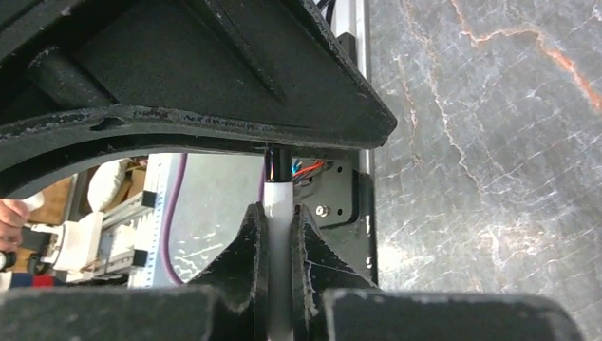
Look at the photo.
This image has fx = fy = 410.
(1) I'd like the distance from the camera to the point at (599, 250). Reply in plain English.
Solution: Close to 22.2cm.
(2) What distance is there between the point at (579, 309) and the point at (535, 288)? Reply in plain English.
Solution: Estimated: 2.4cm.
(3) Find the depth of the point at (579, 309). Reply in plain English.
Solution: Roughly 22.2cm.
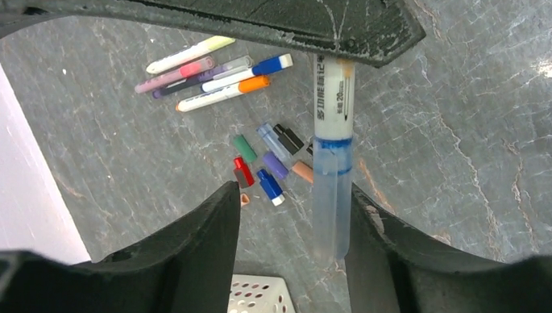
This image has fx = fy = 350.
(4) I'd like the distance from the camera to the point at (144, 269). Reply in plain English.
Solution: Close to 6.2cm.
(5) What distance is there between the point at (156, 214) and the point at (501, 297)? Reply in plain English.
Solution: Estimated: 50.7cm.
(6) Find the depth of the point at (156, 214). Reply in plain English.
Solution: Roughly 50.2cm.
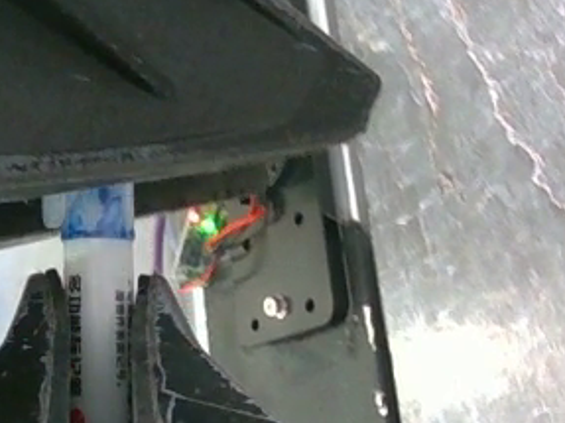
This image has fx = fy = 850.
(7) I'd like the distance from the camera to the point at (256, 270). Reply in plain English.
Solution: Close to 41.2cm.
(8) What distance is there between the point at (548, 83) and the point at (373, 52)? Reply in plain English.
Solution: Estimated: 9.1cm.
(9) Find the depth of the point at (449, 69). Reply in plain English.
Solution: Roughly 34.7cm.
